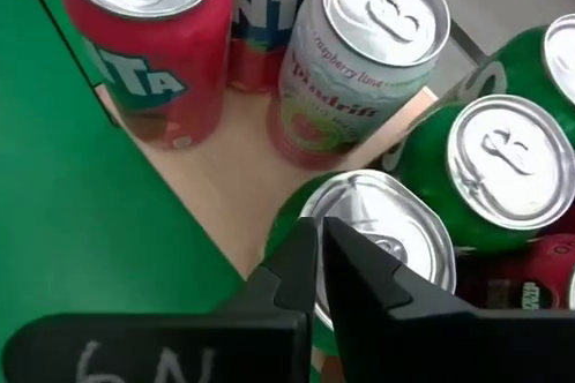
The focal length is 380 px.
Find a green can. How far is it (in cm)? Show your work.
Position in the image: (488, 164)
Endpoints: (440, 109), (544, 226)
Apparent size = √((544 - 440)² + (226 - 109)²) = 157 px
Actual size ≈ 5.7 cm
Depth = focal length × actual size / apparent size = 380 × 5.7 / 157 = 13.8 cm
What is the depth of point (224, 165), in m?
0.243
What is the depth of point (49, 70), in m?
0.283
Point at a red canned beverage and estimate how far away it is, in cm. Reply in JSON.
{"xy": [149, 13], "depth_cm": 12.7}
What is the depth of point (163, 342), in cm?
3.6
